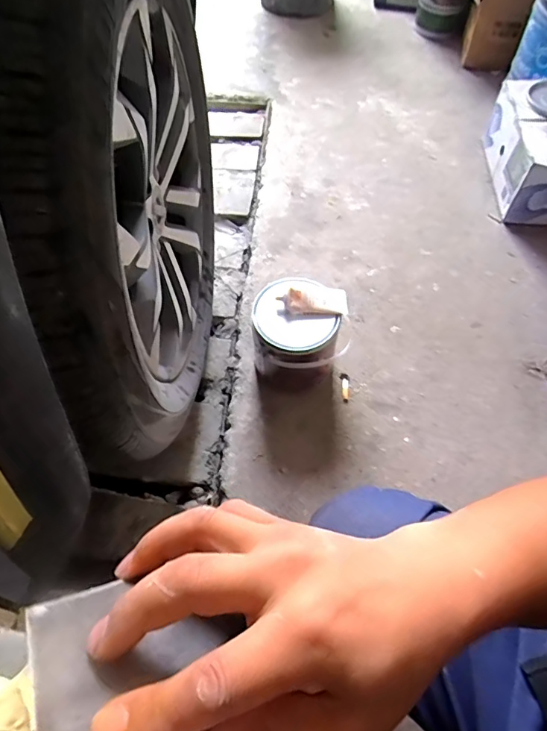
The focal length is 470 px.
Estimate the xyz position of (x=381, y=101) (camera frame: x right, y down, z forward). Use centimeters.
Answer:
(32.8, -79.8, 141.7)

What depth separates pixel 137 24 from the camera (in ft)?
1.722

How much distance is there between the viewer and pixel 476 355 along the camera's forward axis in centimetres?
94.6

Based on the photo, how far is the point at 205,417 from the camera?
927 millimetres

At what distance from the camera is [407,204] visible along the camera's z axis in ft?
3.827

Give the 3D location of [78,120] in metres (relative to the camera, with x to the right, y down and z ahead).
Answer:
(-0.152, -0.190, 0.363)

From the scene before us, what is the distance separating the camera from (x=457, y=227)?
1120 mm

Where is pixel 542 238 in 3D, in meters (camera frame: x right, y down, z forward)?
(0.628, -0.296, 1.095)

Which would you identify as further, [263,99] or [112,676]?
[263,99]

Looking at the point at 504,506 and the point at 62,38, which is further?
the point at 62,38

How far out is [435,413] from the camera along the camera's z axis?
88.2 cm

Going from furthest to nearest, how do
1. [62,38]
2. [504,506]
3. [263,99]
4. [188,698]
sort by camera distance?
[263,99] > [62,38] > [504,506] > [188,698]

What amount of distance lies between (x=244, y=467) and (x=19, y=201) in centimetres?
59.2

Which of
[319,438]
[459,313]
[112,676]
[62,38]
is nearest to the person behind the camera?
[112,676]

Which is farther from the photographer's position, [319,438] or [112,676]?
[319,438]

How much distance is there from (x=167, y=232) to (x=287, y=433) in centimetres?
40.7

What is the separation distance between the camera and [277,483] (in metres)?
0.829

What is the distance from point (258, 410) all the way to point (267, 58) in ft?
4.176

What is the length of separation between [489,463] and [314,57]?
1348 mm

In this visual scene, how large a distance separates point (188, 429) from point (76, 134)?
618mm

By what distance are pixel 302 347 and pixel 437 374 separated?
0.303 m

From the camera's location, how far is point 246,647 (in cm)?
16.8

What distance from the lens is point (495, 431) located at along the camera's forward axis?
871 millimetres
